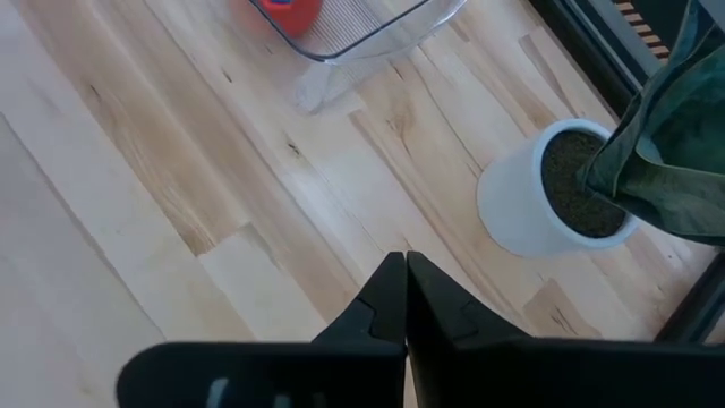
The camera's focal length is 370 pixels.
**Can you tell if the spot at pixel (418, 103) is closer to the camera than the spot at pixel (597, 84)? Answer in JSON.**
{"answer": true}

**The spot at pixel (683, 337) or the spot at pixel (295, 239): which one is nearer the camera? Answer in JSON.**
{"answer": "spot at pixel (295, 239)"}

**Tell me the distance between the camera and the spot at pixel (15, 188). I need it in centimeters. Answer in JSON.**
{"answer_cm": 23.4}

